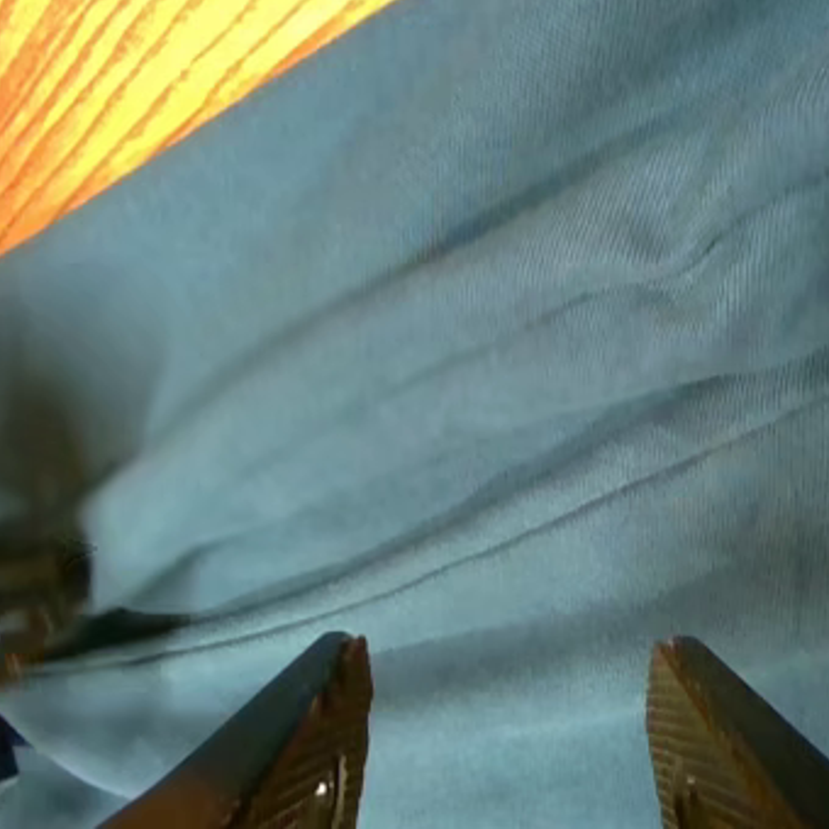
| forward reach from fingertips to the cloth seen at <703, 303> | 2.7 inches |
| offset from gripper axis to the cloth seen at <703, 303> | right: 1.4 inches and up: 0.9 inches |
